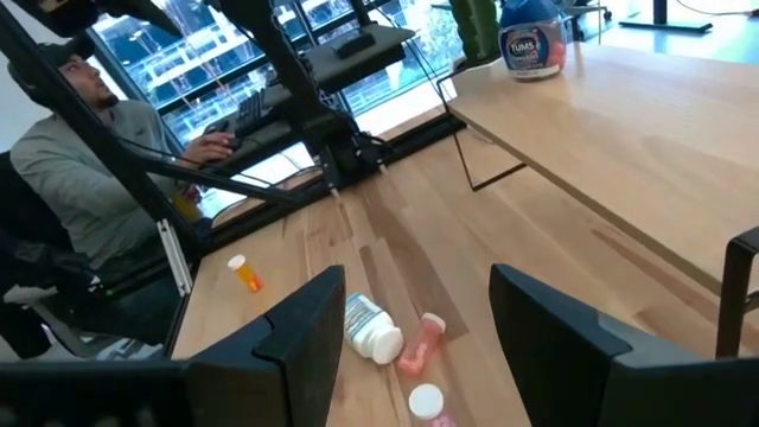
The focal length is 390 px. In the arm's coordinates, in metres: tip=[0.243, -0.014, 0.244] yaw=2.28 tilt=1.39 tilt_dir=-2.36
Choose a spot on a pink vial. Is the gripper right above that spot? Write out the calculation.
Pink vial: at (420, 349)
Where the gripper would land: below the image
Gap right in the image ≈ -0.075 m
Gap up in the image ≈ 0.183 m
Image right, in the arm's axes = (cos(yaw), sin(yaw)) = (cos(2.28), sin(2.28)) = (-0.651, 0.759)
Image up, in the arm's axes = (-sin(yaw), cos(yaw)) = (-0.759, -0.651)
Move = gap right × image right + gap up × image up = -0.075 × (-0.651, 0.759) + 0.183 × (-0.759, -0.651) = (-0.090, -0.176) m
Target = tip + move = (0.243, -0.014) + (-0.090, -0.176) = (0.153, -0.190) m
Length of the move = √((-0.090)² + (-0.176)²) = 0.198 m
Lined up (within 0.02 m)? 0.198 ≥ 0.02, so no
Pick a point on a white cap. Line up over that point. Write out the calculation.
White cap: at (425, 399)
Where the gripper would land: below the image
Gap right in the image ≈ -0.060 m
Gap up in the image ≈ 0.093 m
Image right, in the arm's axes = (cos(yaw), sin(yaw)) = (cos(2.28), sin(2.28)) = (-0.651, 0.759)
Image up, in the arm's axes = (-sin(yaw), cos(yaw)) = (-0.759, -0.651)
Move = gap right × image right + gap up × image up = -0.060 × (-0.651, 0.759) + 0.093 × (-0.759, -0.651) = (-0.032, -0.106) m
Target = tip + move = (0.243, -0.014) + (-0.032, -0.106) = (0.211, -0.120) m
Length of the move = √((-0.032)² + (-0.106)²) = 0.111 m
Lined up to begin with (within 0.02 m)? 0.111 ≥ 0.02, so no
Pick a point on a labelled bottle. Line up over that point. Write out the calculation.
Labelled bottle: at (372, 332)
Where the gripper would land: below the image
Gap right in the image ≈ -0.115 m
Gap up in the image ≈ 0.193 m
Image right, in the arm's axes = (cos(yaw), sin(yaw)) = (cos(2.28), sin(2.28)) = (-0.651, 0.759)
Image up, in the arm's axes = (-sin(yaw), cos(yaw)) = (-0.759, -0.651)
Move = gap right × image right + gap up × image up = -0.115 × (-0.651, 0.759) + 0.193 × (-0.759, -0.651) = (-0.072, -0.213) m
Target = tip + move = (0.243, -0.014) + (-0.072, -0.213) = (0.171, -0.227) m
Length of the move = √((-0.072)² + (-0.213)²) = 0.225 m
Lined up to begin with (within 0.02 m)? 0.225 ≥ 0.02, so no
